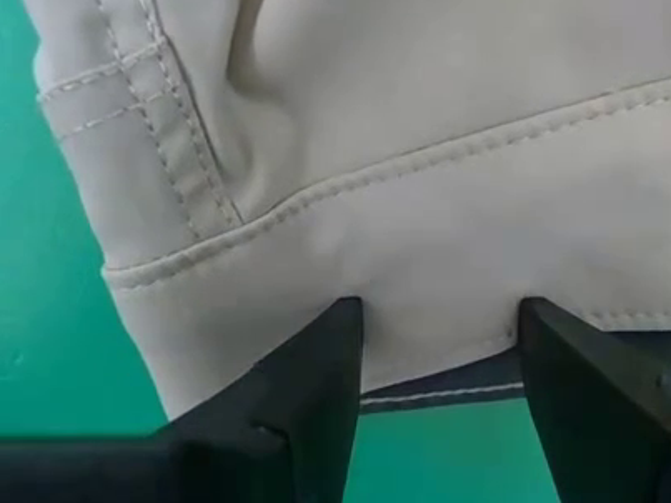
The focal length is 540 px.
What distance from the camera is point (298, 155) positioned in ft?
0.350

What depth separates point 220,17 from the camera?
3.87 inches

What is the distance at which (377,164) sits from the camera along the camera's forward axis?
10.4 centimetres

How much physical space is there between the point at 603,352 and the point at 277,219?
0.064 m

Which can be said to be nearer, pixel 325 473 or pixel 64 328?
pixel 325 473

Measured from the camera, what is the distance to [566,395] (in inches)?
3.32

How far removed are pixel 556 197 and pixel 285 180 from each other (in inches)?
2.09

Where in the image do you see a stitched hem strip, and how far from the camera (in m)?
(438,308), 0.108 m

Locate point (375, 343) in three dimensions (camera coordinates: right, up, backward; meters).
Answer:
(0.009, -0.019, -0.112)

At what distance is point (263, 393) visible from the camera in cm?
6.6

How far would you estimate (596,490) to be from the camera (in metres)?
0.075

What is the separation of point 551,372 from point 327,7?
7.7 centimetres

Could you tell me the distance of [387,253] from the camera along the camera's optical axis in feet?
0.347

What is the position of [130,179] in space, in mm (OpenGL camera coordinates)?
(-39, 14, -107)

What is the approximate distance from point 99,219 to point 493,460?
100 millimetres

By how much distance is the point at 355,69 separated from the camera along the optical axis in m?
0.101

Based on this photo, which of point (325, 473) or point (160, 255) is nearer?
point (325, 473)
